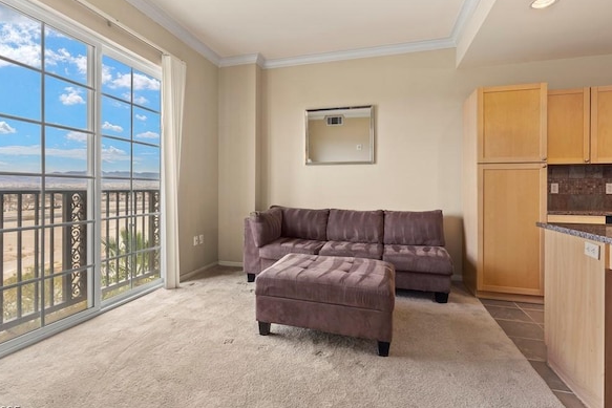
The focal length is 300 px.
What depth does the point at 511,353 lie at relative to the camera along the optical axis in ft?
6.59

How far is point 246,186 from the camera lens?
4090 mm

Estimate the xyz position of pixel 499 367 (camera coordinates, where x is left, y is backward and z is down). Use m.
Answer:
(-1.15, -1.85, 0.97)

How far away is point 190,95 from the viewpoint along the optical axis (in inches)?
141

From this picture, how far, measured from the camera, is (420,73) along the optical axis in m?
3.70

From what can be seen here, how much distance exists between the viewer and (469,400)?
5.12 ft

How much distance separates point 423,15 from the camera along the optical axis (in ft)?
10.0

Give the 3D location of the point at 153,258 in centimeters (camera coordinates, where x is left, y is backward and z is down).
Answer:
(171, -333, 61)

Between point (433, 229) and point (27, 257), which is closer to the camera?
point (27, 257)

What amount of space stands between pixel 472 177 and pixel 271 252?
2238 millimetres

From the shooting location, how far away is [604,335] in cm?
138

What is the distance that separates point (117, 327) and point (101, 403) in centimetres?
91

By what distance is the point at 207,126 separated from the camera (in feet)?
12.8

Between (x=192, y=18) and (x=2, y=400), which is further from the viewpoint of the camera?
(x=192, y=18)

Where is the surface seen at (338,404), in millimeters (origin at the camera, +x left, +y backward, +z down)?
(-158, -1513, 990)

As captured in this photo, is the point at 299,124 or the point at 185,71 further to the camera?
the point at 299,124

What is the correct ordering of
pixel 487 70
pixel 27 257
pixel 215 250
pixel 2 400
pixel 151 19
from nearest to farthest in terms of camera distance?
pixel 2 400, pixel 27 257, pixel 151 19, pixel 487 70, pixel 215 250

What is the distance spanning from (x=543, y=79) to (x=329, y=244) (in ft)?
9.80

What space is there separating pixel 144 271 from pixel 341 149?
273cm

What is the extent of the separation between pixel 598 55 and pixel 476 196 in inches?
82.6

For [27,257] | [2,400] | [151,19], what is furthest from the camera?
[151,19]

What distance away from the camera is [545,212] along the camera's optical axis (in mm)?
2897

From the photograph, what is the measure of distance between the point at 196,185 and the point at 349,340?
258 cm
